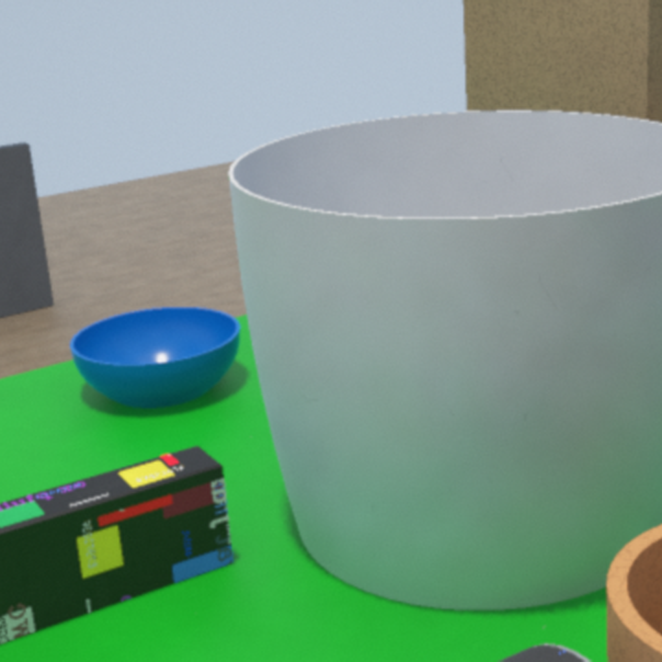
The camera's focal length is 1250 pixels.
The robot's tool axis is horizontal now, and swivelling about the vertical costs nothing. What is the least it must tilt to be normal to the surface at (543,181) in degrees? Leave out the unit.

2

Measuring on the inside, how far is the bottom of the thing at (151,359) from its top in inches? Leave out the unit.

1.0

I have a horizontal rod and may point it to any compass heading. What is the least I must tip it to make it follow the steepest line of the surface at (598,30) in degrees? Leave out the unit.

90

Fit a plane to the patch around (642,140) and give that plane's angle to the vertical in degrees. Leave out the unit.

0

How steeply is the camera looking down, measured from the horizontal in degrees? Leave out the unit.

20

